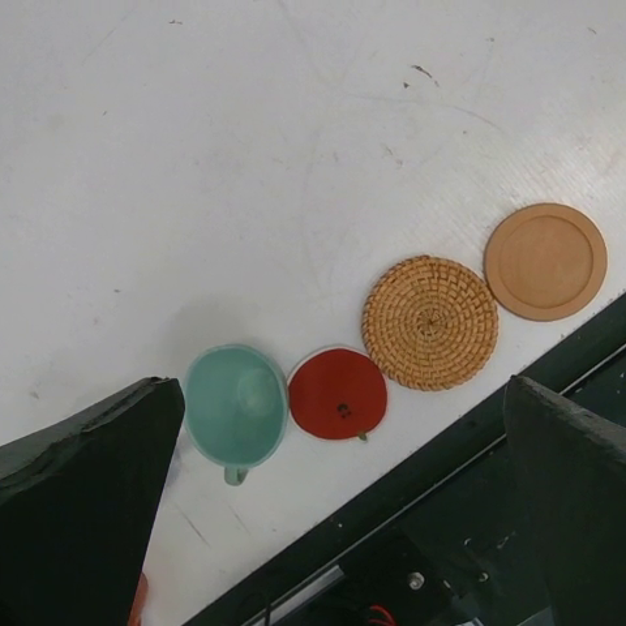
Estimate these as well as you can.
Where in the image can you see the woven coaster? column 432, row 324
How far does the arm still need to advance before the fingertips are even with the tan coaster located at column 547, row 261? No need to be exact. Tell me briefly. 9 inches.
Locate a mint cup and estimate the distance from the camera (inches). column 235, row 406, 19 inches
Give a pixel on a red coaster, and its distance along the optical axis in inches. column 339, row 394, 19 inches
